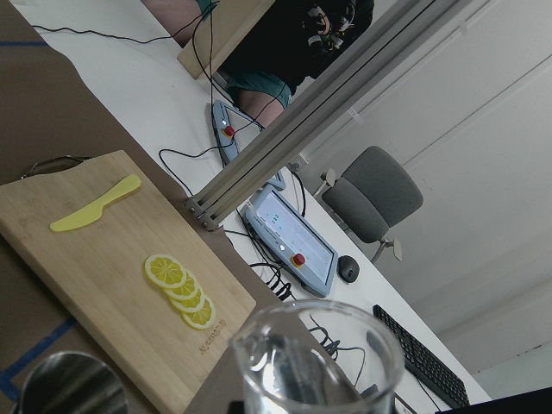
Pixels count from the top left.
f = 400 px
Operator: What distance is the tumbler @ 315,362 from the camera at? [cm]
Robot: 12.9 centimeters
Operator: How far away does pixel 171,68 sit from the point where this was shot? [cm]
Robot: 119.9 centimeters
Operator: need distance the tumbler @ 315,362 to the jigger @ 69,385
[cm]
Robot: 12.5 centimeters
